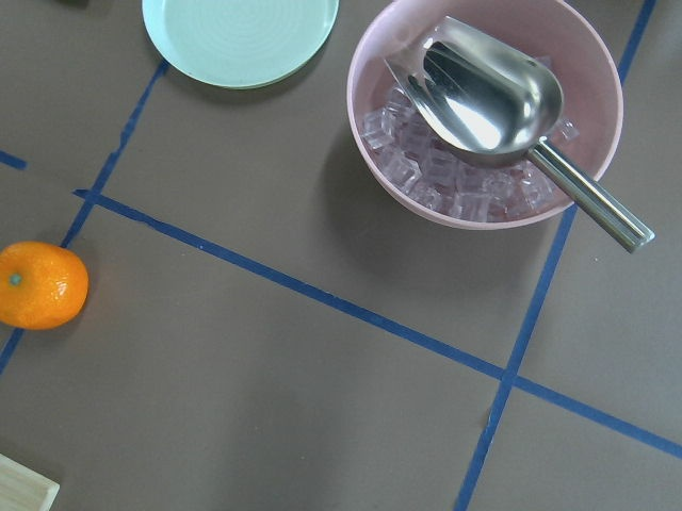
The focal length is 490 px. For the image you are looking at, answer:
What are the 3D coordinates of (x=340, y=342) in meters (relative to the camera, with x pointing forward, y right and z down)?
(0.422, -0.002, 0.076)

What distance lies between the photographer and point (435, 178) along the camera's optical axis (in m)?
0.40

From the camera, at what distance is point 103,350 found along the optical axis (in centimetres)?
42.5

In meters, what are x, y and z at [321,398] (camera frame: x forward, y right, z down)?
(0.414, -0.018, 0.122)

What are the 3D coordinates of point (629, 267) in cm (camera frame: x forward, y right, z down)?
(42.8, 24.9, 1.2)

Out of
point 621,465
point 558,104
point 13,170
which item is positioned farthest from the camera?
point 13,170

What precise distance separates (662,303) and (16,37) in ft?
2.13

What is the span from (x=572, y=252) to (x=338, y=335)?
0.22m

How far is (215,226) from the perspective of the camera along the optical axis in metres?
0.44

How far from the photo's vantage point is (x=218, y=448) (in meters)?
0.41

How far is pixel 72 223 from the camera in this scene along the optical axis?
44.7cm

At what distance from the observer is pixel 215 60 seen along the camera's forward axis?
18.36 inches

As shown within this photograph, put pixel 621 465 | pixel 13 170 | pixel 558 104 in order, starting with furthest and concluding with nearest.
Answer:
1. pixel 13 170
2. pixel 621 465
3. pixel 558 104

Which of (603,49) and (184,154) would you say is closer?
(603,49)

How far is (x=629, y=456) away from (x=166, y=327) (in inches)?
15.75

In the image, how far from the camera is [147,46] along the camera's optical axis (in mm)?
476

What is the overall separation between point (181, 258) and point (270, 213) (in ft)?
0.29

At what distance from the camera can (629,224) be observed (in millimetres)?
312

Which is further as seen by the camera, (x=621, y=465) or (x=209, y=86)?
(x=209, y=86)

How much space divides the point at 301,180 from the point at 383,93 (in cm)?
10.5

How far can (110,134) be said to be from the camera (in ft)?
1.51

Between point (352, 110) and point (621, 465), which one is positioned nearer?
point (352, 110)

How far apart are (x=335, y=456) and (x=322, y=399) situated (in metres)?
0.05
